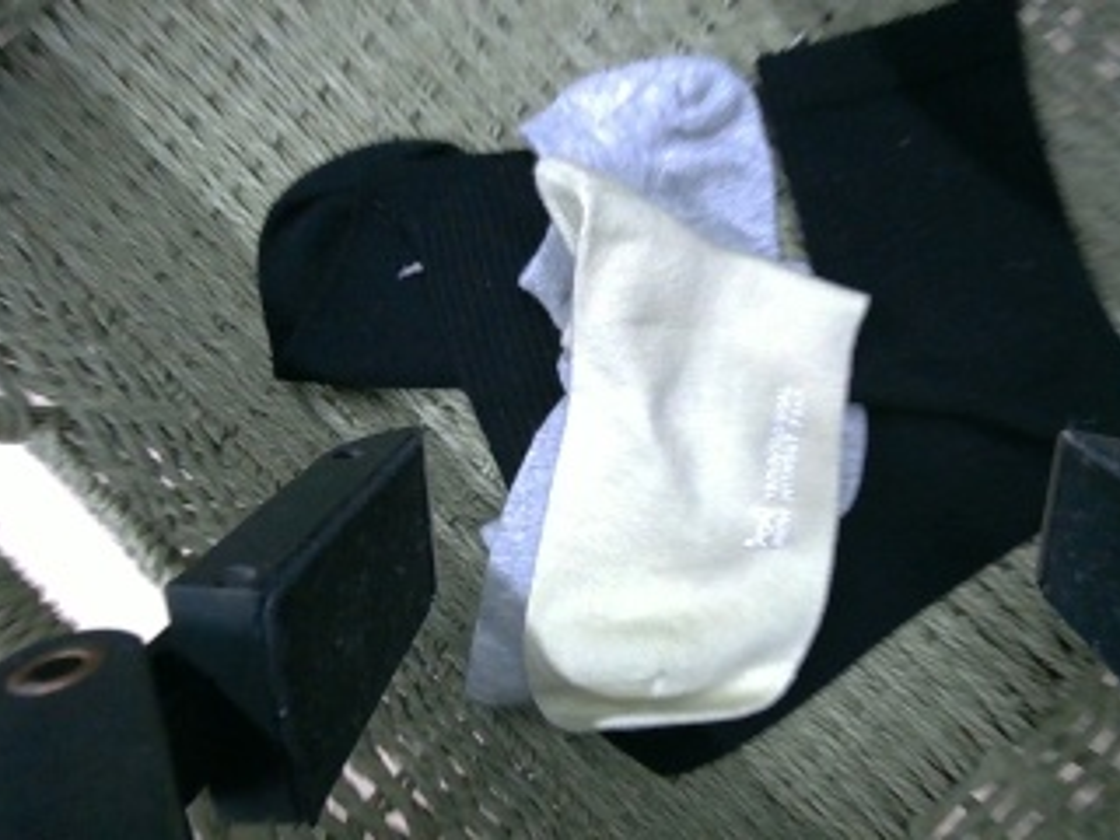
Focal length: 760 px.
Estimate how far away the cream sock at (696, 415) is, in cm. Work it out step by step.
True size ≈ 12.2 cm
Edge pixels: (690, 721), (701, 239)
Apparent size = √((701 − 690)² + (721 − 239)²) = 482 px
Distance from the camera = focal length × true size / apparent size = 760 × 12.2 / 482 = 19.2 cm
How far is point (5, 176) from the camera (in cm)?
24.7
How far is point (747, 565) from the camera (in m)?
0.196
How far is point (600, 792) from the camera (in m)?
0.223
